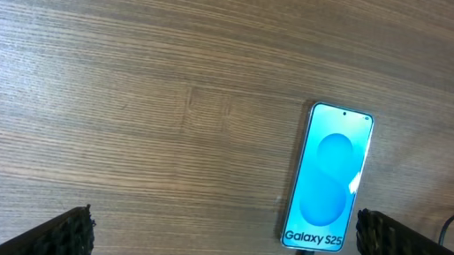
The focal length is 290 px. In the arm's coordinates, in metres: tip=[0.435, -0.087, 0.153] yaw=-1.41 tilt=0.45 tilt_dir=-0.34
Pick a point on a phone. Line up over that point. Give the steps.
Phone: pixel (339, 126)
Spot straight below the gripper: (187, 147)
Error right in the picture ≈ 0.147 m
Error up in the picture ≈ 0.019 m
Picture right, in the arm's axes = (cos(yaw), sin(yaw)) = (cos(-1.41), sin(-1.41)) = (0.160, -0.987)
Picture up, in the arm's axes = (-sin(yaw), cos(yaw)) = (0.987, 0.160)
Move = error right × picture right + error up × picture up = 0.147 × (0.160, -0.987) + 0.019 × (0.987, 0.160) = (0.042, -0.142) m
New position = tip + move = (0.435, -0.087) + (0.042, -0.142) = (0.477, -0.229) m
Distance to move = √(0.042² + (-0.142)²) = 0.148 m
Lined up to begin with (within 0.02 m)? 0.148 ≥ 0.02, so no
